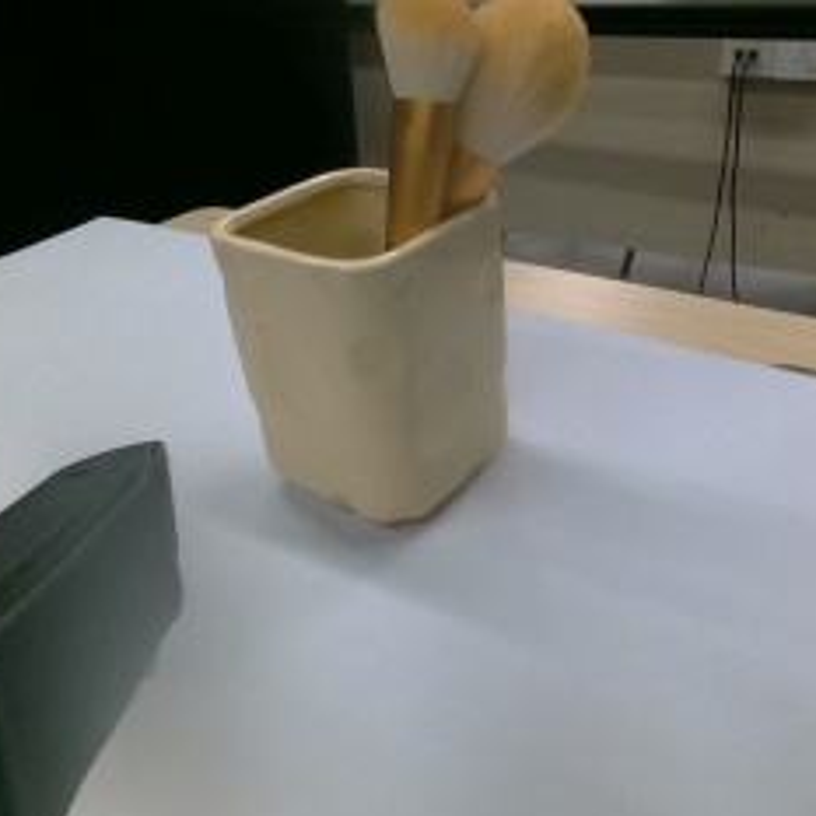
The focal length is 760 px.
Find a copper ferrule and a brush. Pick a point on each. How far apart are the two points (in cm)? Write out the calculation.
Copper ferrule: pixel (422, 134), depth ≈ 23.4 cm
Brush: pixel (520, 96), depth ≈ 23.1 cm
Offset in the image plane ≈ 3.2 cm
Depth offset = 23.4 - 23.1 = 0.3 cm
Straight-line distance = √(offset in the image plane² + depth offset²) = √(3.2² + 0.3²) = 3.2 cm
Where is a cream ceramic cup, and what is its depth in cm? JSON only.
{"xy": [369, 323], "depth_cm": 23.2}
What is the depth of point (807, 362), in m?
0.405
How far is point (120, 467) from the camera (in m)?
0.081
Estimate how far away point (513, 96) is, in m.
0.231
